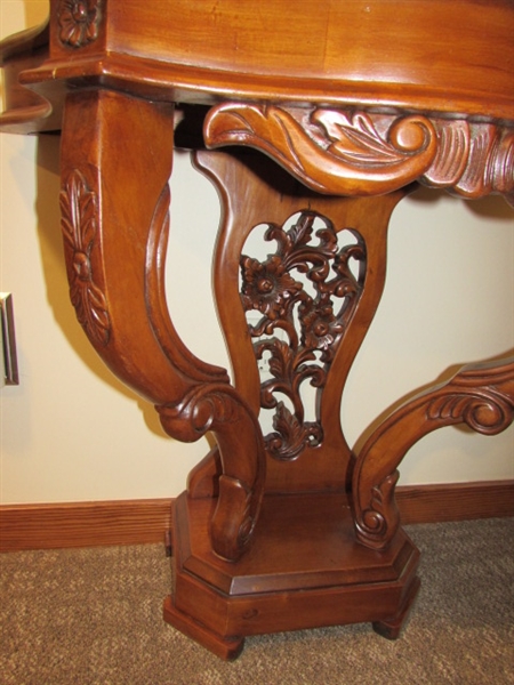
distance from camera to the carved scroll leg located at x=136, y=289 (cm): 97.1
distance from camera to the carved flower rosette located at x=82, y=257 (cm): 94.8
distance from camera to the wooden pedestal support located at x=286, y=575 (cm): 123.5
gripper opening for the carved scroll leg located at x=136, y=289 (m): 0.112
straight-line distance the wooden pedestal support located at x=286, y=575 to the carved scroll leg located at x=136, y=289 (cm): 54.0
